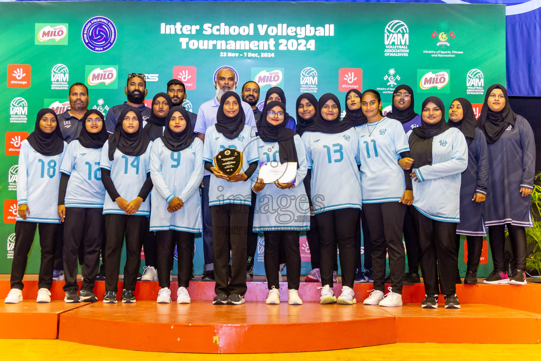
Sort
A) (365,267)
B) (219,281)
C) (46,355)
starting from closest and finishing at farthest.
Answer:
1. (46,355)
2. (219,281)
3. (365,267)

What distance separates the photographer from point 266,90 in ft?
17.9

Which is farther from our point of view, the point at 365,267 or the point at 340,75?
the point at 340,75

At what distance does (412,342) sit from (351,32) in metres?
4.03

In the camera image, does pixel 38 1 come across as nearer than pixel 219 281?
No

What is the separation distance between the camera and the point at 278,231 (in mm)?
3605

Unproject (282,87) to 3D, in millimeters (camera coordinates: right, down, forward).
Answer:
(166, -1268, 5477)

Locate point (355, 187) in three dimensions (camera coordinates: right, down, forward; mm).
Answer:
(781, 63, 3682)

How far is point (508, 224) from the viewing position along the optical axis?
13.7 ft

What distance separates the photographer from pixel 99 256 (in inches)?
153

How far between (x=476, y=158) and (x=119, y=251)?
364 cm

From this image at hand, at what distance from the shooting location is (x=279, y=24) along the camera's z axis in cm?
545

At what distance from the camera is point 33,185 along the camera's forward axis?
154 inches

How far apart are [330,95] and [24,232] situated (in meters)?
3.20

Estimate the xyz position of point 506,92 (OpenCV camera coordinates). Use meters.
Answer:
(2.50, -0.94, 4.25)

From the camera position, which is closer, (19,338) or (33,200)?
(19,338)

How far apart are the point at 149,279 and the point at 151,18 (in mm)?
3489

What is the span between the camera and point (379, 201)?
143 inches

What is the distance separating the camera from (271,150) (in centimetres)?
369

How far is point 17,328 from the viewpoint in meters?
3.13

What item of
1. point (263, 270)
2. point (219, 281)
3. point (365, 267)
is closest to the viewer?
point (219, 281)

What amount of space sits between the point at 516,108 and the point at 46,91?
6.54 metres

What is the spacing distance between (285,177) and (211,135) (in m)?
0.81
